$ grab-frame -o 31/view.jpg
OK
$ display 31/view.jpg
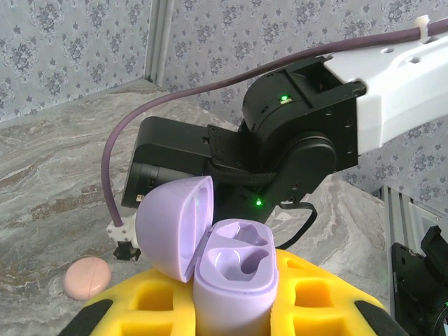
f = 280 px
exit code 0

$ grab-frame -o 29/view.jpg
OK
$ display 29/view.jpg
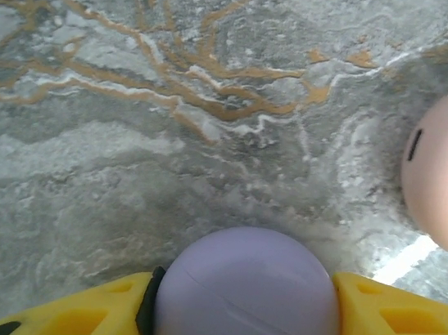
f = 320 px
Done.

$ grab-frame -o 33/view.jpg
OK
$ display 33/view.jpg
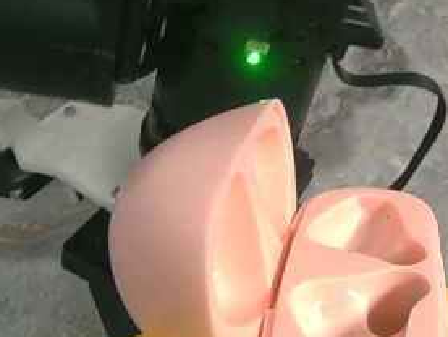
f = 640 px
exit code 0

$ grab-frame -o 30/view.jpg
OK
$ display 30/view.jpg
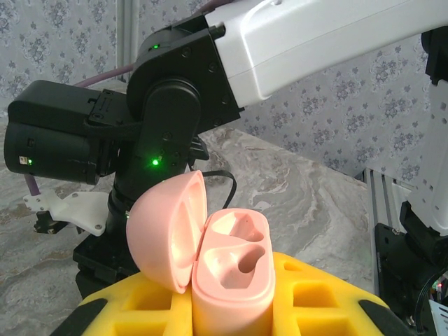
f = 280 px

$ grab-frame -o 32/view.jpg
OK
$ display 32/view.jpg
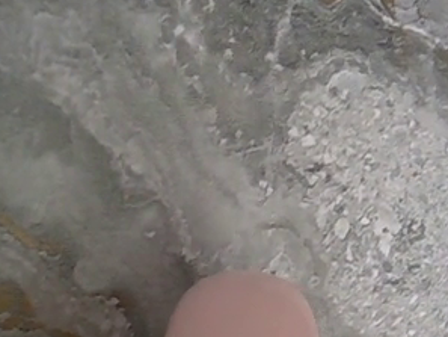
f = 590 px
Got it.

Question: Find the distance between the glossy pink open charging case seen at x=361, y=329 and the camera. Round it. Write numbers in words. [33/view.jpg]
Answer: seven centimetres

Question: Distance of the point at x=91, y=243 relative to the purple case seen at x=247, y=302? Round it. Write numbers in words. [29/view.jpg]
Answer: five centimetres

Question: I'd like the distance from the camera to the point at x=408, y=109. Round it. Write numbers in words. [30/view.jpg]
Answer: sixty-one centimetres

